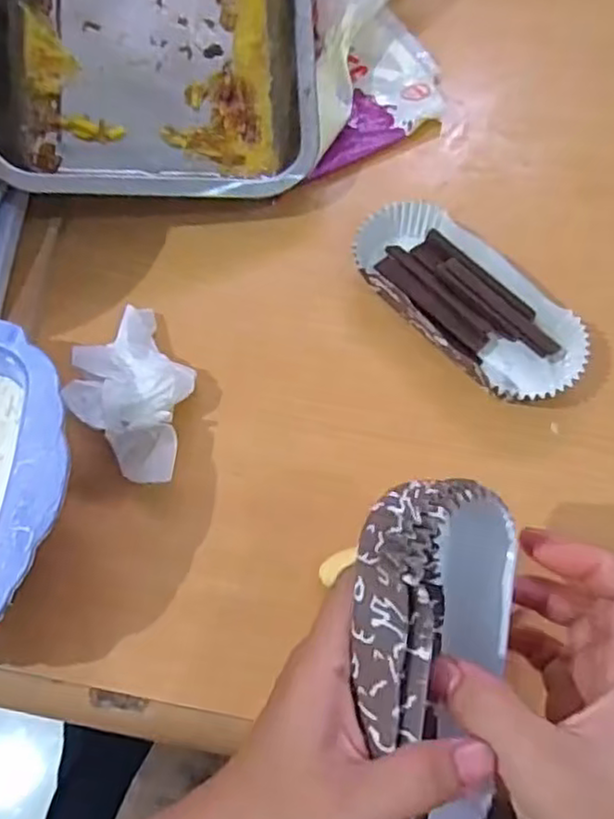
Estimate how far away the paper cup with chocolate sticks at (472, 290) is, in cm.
40.1
